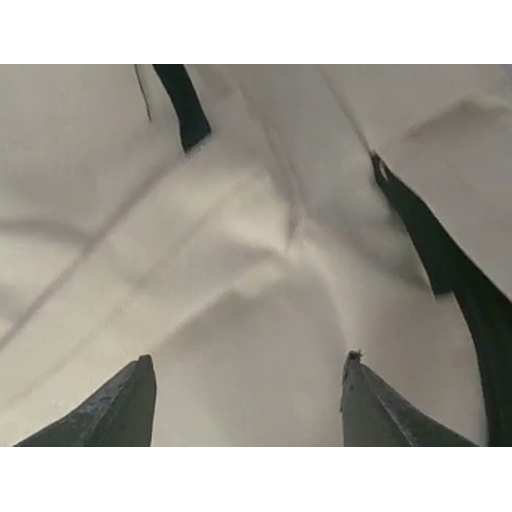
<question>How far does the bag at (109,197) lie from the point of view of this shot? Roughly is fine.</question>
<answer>From the look of it, the bag at (109,197) is 22 centimeters from the camera.</answer>
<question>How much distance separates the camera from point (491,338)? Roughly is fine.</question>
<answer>Point (491,338) lies at roughly 21 centimeters from the camera.</answer>
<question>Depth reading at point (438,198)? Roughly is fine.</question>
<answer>Relative to the camera, point (438,198) sits at a depth of 22 centimeters.</answer>
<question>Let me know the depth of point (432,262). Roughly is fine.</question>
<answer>Point (432,262) lies at roughly 22 centimeters from the camera.</answer>
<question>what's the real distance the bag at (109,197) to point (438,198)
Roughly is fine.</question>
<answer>From the bag at (109,197) to point (438,198) it is 11 centimeters.</answer>
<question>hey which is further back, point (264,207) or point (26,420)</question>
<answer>Depth comparison of point (264,207) and point (26,420): the farther is point (26,420).</answer>
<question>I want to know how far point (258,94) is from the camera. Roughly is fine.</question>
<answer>From the viewpoint of this photo, point (258,94) is 23 centimeters away.</answer>
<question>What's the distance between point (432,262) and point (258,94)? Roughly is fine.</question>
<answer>The 3D distance between point (432,262) and point (258,94) comes to 8 centimeters.</answer>
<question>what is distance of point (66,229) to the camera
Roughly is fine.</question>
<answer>Point (66,229) sits 22 centimeters from the camera.</answer>
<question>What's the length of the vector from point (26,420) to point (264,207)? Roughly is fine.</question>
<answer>The estimated distance from point (264,207) to point (26,420) is 13 centimeters.</answer>
